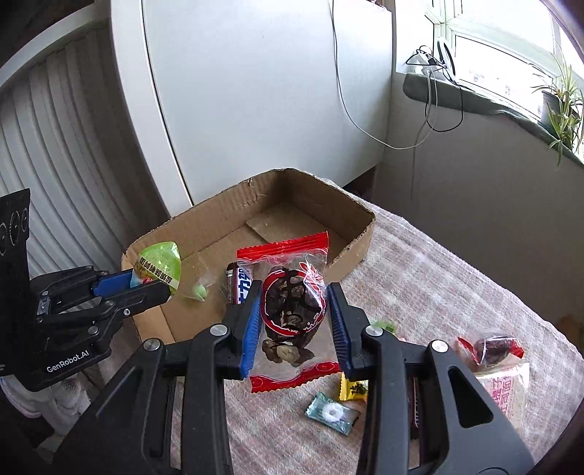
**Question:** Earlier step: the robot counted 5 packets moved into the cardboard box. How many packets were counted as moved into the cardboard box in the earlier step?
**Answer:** The earlier step counted 5 packets moved into the box.

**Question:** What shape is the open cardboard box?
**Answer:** Rectangular with rounded corners

**Question:** Nearer to camera: the spot at pixel (239, 287), or the spot at pixel (353, 389)?
**Answer:** The spot at pixel (353, 389) sits closer.

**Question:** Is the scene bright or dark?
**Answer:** Bright

**Question:** Depth reading at the spot at pixel (438, 278)? Answer in centimetres. Roughly is fine.
**Answer:** I'd say 24 centimetres.

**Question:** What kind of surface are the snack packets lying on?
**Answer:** A light, patterned cloth

